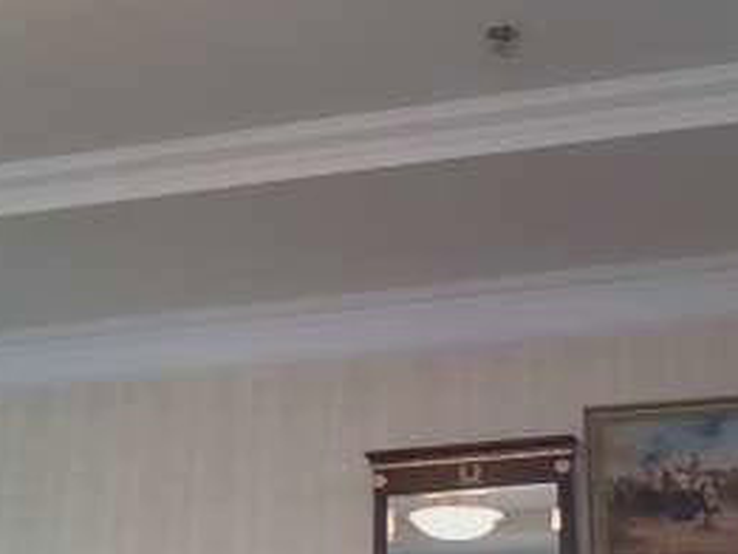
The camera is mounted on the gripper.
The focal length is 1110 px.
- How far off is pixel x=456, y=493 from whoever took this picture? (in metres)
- Roughly 3.78m.
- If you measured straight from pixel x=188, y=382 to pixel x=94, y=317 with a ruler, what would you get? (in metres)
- Roughly 0.42m.
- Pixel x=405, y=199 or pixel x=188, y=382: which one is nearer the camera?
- Pixel x=405, y=199.
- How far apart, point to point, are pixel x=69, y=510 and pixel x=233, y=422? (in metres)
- Roughly 0.70m.
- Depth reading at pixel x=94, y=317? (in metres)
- Roughly 4.37m.
